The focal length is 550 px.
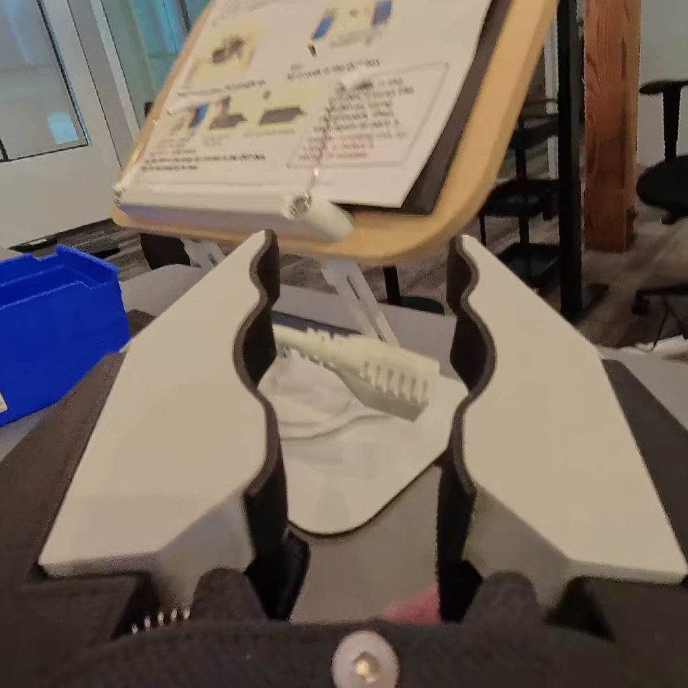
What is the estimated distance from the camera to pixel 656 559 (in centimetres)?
6.4

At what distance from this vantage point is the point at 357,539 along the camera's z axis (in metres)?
0.307

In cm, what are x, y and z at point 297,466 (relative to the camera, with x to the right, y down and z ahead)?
(-3.0, 7.7, 36.5)

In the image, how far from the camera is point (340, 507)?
0.325m

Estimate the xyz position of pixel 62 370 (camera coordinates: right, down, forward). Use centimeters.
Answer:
(-25.7, 2.2, 51.5)

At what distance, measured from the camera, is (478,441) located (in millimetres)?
78

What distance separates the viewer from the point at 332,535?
1.025 ft

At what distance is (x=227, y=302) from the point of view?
106 millimetres

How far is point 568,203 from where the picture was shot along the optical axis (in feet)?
5.912

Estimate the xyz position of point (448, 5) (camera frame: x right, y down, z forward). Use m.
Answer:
(0.053, -0.174, 0.262)

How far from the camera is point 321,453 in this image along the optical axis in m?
0.373

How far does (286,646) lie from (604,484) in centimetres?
4.4

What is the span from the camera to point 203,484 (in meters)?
0.073
